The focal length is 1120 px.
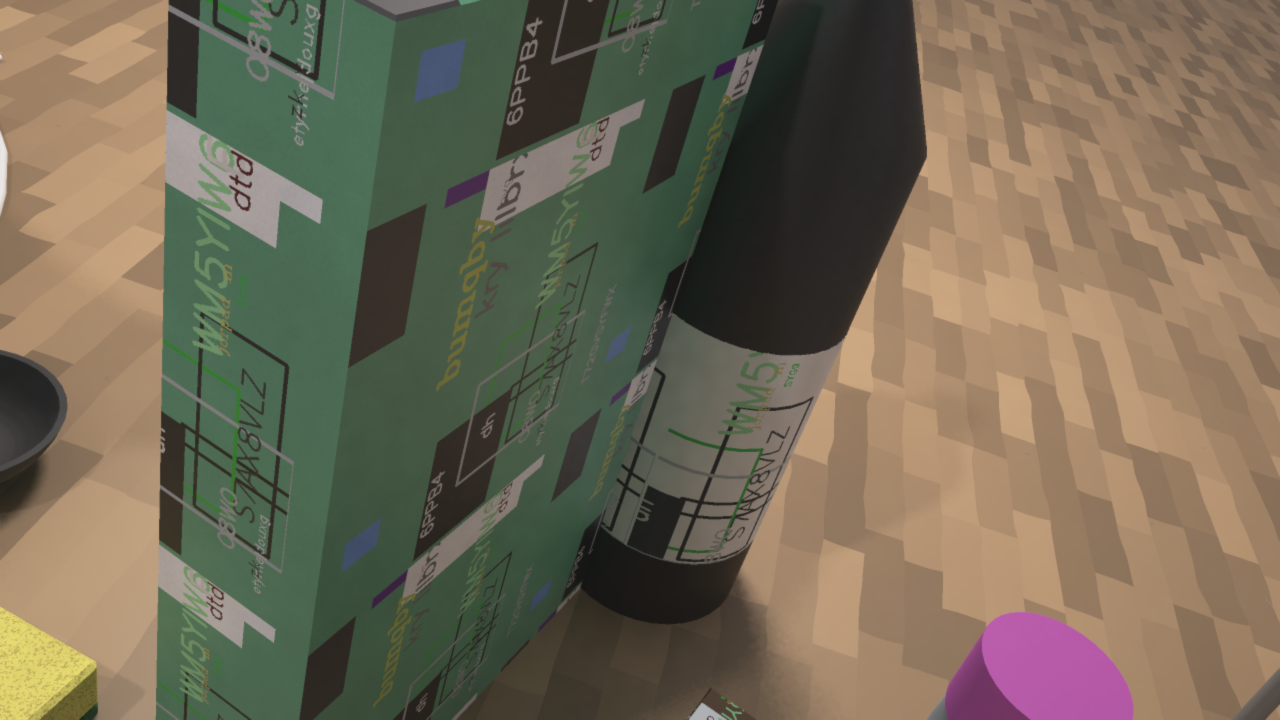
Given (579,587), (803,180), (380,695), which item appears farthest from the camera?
(579,587)

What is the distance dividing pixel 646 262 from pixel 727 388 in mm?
81

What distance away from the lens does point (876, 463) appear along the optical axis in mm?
645

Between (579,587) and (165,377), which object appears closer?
(165,377)

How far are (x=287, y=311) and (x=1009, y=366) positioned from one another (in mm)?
632

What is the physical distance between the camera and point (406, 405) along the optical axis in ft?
0.87

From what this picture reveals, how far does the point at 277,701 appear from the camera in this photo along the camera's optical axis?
12.02 inches

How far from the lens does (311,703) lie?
0.30 m

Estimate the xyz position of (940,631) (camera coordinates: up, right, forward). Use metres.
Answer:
(-0.133, 0.147, 0.549)

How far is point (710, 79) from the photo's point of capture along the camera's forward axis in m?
0.33

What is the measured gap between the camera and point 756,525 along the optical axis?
1.617 feet

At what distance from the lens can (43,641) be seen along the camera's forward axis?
387mm

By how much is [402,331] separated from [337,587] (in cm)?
7.7

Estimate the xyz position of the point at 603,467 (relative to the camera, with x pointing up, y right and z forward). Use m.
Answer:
(-0.043, -0.014, 0.443)

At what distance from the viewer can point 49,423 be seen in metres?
0.48

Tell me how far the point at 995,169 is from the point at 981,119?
0.13 m

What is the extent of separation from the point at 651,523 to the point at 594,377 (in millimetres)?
114

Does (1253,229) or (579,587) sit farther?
(1253,229)

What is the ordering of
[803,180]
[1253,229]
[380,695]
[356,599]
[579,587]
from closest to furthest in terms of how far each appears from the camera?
[356,599]
[380,695]
[803,180]
[579,587]
[1253,229]

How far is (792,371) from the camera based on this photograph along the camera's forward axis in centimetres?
42.6

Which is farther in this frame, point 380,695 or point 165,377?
point 380,695

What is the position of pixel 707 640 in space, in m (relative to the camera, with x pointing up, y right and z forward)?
(-0.126, 0.030, 0.505)

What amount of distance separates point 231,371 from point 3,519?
0.890 ft
